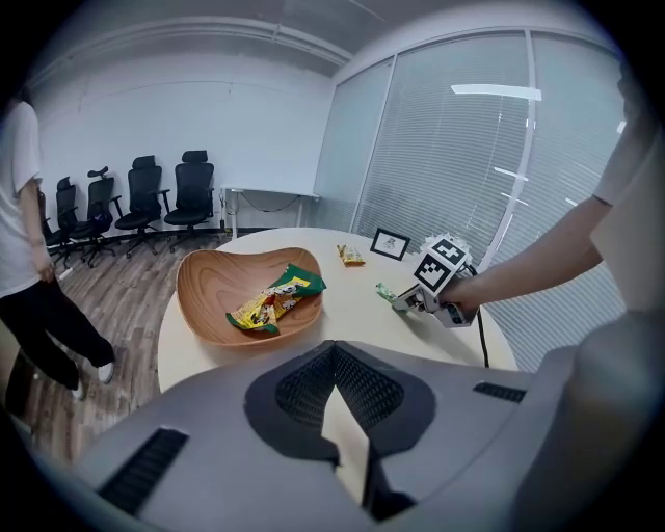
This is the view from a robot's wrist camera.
measured depth of the spot at x=353, y=303	360 millimeters.
the wooden bowl at pixel x=198, y=302-the orange-yellow packet at pixel x=350, y=255 closer to camera	The wooden bowl.
depth order the spot at x=268, y=164 vs the green packet at pixel x=384, y=294 - farther	The spot at x=268, y=164.
